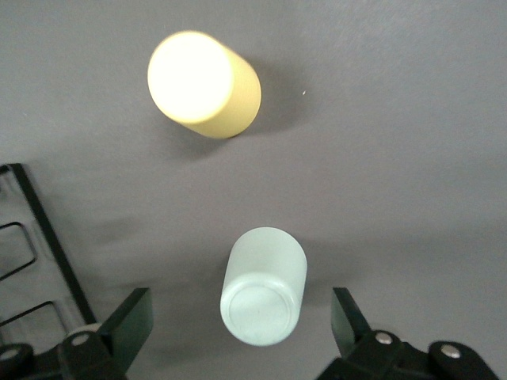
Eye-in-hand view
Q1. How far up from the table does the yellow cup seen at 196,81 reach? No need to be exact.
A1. I'd say 8 cm.

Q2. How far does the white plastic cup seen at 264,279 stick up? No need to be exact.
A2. It's 9 cm tall.

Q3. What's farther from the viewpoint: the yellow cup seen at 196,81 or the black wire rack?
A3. The black wire rack.

